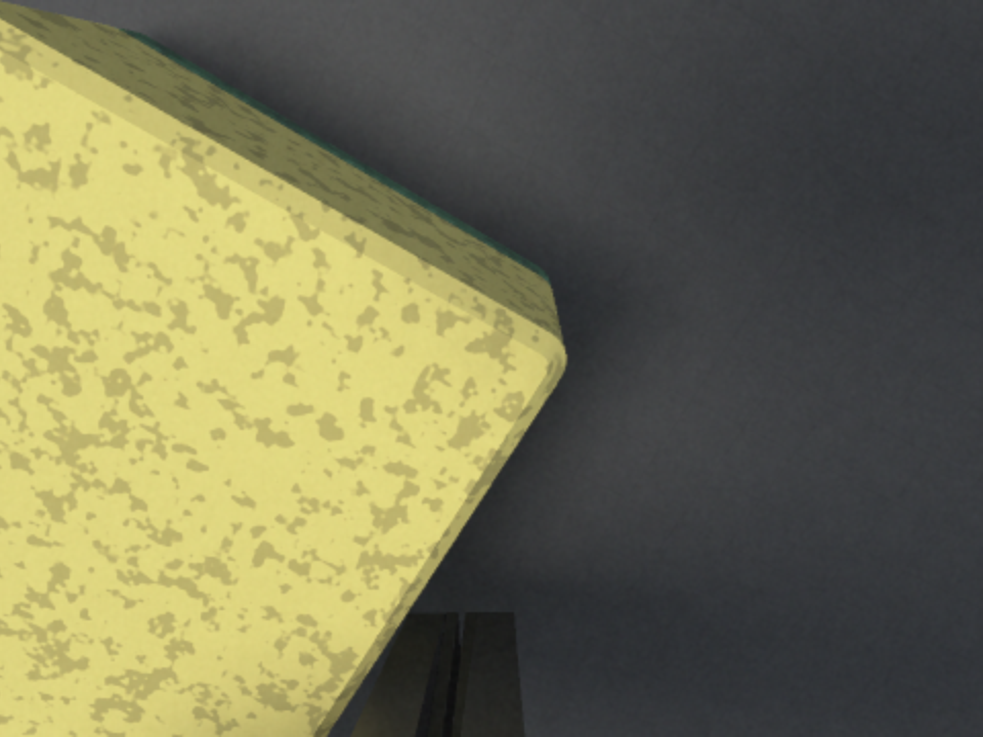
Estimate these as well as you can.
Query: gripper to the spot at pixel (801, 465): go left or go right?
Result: right
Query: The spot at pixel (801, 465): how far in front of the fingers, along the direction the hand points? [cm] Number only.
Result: 1.2
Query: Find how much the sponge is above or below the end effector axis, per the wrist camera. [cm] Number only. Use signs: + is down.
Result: -5.6
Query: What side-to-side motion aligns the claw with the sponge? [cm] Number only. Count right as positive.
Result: -2.9
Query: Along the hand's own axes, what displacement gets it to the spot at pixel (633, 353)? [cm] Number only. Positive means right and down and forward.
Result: [+2.7, -4.9, +1.1]
